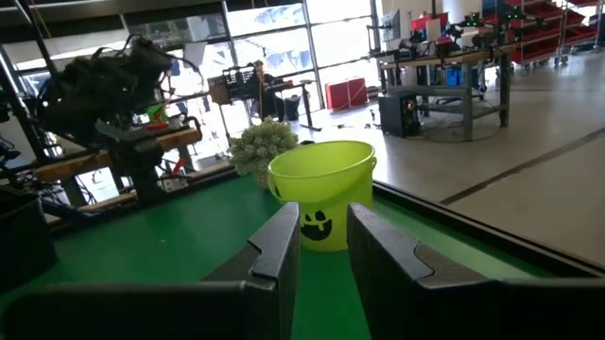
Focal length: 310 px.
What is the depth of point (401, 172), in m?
2.569
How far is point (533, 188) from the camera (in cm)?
196.3
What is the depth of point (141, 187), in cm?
68.3
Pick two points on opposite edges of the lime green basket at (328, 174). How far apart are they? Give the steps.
Actual span ≈ 14.6 cm
Edge pixels: (322, 143), (322, 250)
Span in the image = 250 − 143 = 107 px
